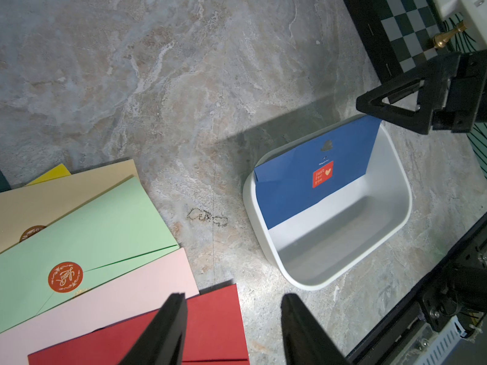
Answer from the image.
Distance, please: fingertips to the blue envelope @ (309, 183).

About 0.213 metres straight-line.

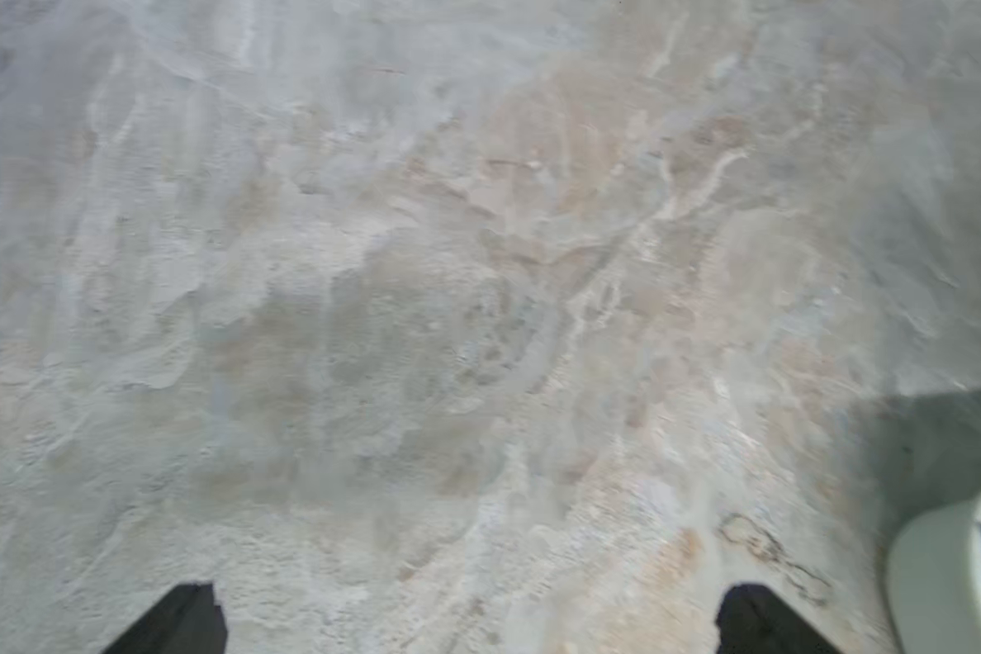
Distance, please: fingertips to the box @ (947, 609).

About 0.243 metres straight-line.

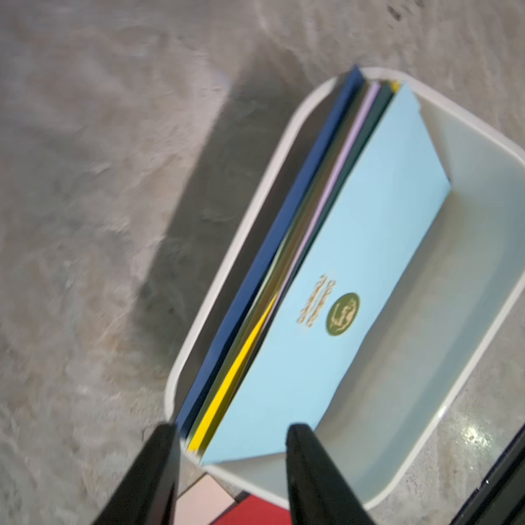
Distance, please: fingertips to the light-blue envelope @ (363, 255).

About 0.130 metres straight-line.

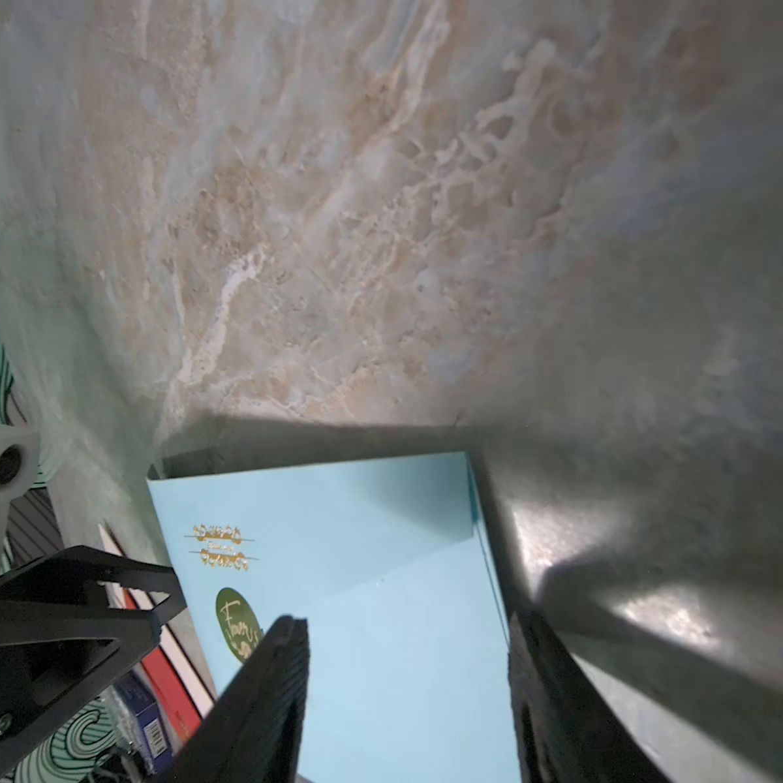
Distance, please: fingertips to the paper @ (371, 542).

About 0.029 metres straight-line.

